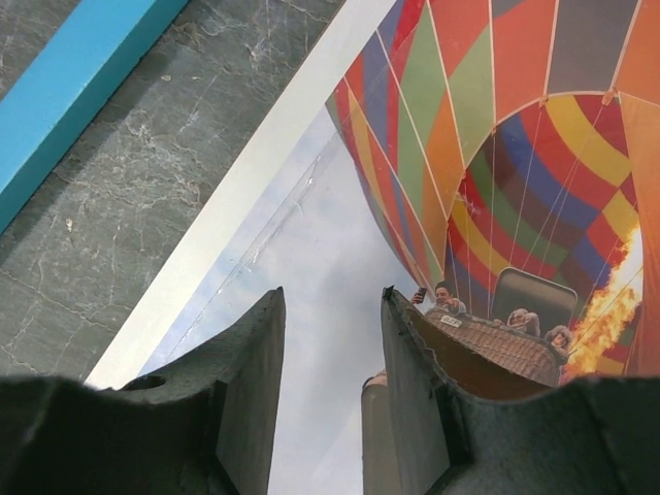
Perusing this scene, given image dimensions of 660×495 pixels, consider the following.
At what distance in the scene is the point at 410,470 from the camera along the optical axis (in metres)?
0.088

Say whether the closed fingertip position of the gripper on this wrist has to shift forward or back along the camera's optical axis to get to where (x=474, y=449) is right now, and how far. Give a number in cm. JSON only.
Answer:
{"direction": "back", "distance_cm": 9.8}

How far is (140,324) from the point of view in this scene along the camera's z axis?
0.192 m

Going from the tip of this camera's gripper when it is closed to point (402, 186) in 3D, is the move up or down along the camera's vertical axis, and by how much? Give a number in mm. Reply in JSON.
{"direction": "up", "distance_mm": 44}

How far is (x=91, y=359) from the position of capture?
0.200 meters

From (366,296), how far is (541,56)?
0.132 meters

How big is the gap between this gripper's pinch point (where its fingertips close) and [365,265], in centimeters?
5.2

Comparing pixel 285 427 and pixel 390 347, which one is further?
pixel 285 427

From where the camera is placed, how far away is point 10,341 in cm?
19.5

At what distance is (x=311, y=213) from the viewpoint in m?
0.194

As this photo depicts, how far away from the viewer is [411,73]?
0.623ft

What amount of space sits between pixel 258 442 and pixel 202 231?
11.5 cm

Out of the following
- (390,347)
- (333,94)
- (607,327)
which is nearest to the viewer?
(390,347)

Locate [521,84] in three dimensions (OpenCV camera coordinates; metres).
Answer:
(0.085, -0.072, 0.195)

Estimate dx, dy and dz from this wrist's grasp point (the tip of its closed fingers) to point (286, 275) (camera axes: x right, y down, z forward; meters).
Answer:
(-0.020, -0.005, 0.047)

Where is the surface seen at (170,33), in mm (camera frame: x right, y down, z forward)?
(-66, -89, 186)

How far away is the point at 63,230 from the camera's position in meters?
0.192

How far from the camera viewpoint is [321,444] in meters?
0.206

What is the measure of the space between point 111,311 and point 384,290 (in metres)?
0.125

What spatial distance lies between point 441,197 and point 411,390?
0.127 m

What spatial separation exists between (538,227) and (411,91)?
85 millimetres

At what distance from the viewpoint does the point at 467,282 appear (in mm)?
203

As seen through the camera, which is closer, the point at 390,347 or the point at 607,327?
the point at 390,347

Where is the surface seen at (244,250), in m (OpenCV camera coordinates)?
(-0.037, 0.001, 0.193)

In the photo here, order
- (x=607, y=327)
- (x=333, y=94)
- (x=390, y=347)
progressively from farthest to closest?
(x=607, y=327)
(x=333, y=94)
(x=390, y=347)

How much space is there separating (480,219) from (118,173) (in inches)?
6.27

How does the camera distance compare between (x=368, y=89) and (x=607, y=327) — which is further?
(x=607, y=327)
